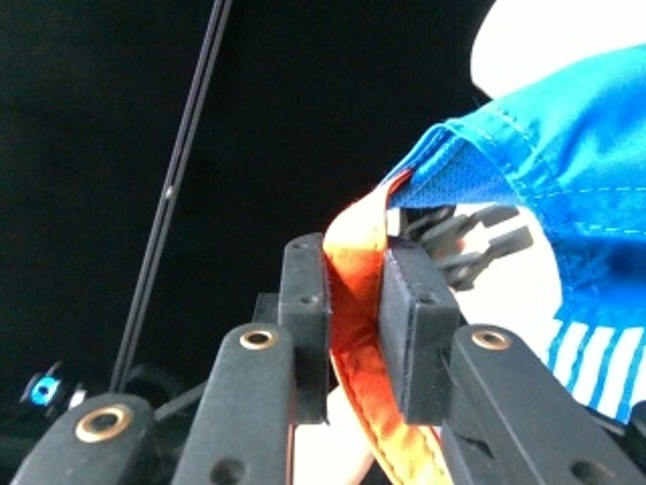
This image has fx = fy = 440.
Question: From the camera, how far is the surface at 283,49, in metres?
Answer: 1.186 meters

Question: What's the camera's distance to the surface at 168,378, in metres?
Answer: 1.274 meters

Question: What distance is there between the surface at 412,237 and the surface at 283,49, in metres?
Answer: 0.937 meters

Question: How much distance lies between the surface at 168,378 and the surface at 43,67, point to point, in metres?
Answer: 0.888 meters

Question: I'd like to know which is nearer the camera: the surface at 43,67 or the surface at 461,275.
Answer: The surface at 461,275

